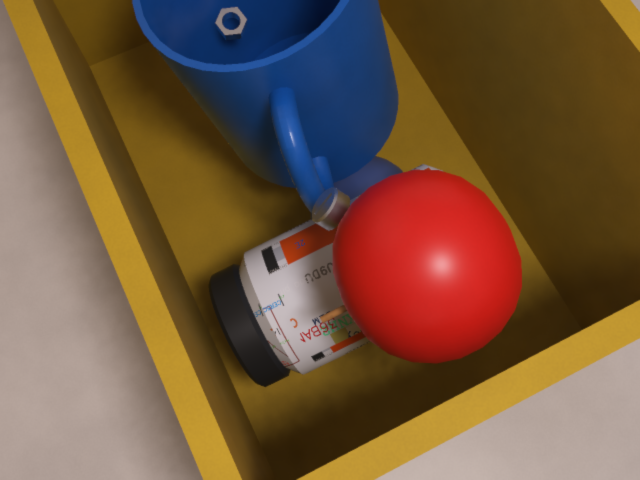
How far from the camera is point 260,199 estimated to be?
1.331ft

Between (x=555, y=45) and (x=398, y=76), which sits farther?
(x=398, y=76)

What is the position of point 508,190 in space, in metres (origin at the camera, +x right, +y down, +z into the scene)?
(0.104, -0.027, 0.388)

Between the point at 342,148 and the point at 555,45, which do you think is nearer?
the point at 555,45

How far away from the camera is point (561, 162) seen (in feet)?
1.059

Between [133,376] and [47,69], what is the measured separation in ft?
0.615

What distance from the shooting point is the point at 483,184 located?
16.07 inches

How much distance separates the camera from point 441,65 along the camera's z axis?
0.398 metres

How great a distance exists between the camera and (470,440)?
363 mm

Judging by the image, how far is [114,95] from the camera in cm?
42.9

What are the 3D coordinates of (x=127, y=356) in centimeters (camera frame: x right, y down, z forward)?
(-10.4, 6.3, 37.8)

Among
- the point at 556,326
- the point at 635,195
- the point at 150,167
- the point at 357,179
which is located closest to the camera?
the point at 635,195

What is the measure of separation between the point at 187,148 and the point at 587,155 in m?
0.226

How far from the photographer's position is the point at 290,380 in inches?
14.60

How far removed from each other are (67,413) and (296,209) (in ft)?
0.541

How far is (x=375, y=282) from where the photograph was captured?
0.216m

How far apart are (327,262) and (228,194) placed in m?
0.133
